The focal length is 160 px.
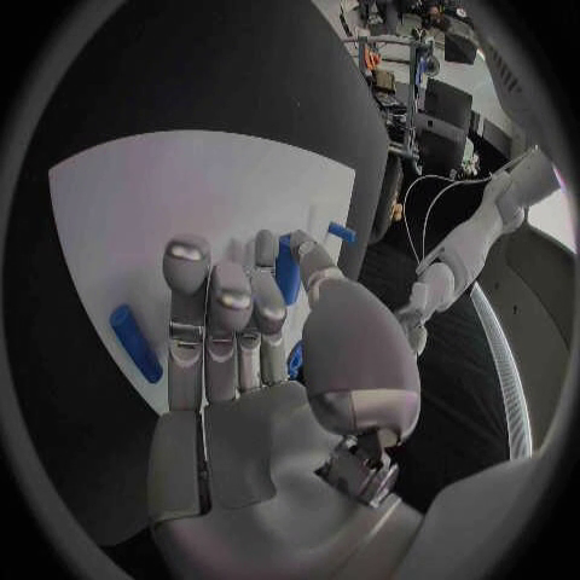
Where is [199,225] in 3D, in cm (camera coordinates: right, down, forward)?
(-5.8, -3.5, 10.0)

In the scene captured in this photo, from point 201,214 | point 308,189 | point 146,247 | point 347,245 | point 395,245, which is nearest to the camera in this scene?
point 146,247

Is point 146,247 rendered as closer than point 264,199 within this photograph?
Yes

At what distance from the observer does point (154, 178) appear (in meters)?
0.07

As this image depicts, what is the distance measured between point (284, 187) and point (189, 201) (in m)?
0.09

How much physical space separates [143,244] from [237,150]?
0.268ft

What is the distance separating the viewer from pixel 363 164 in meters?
0.30

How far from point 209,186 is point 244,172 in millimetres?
30

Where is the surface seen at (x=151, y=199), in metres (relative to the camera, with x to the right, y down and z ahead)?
(-0.076, -0.041, 0.069)

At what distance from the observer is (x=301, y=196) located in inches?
6.73

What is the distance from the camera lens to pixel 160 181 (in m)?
0.07

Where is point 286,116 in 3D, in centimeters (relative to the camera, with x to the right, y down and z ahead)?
(0.2, -12.7, 11.7)

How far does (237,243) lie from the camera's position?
0.427ft

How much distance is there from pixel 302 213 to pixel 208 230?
0.12 metres

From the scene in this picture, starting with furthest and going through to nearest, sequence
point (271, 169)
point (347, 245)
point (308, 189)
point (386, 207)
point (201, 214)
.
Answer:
point (386, 207), point (347, 245), point (308, 189), point (271, 169), point (201, 214)

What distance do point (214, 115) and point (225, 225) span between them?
6.4 centimetres

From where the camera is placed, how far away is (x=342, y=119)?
0.18m

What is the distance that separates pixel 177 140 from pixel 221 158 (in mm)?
33

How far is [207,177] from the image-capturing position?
0.09 meters

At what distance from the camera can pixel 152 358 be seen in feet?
0.28

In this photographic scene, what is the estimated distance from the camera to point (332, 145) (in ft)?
0.61

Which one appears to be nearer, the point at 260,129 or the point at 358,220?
the point at 260,129

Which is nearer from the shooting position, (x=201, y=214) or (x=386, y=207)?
(x=201, y=214)
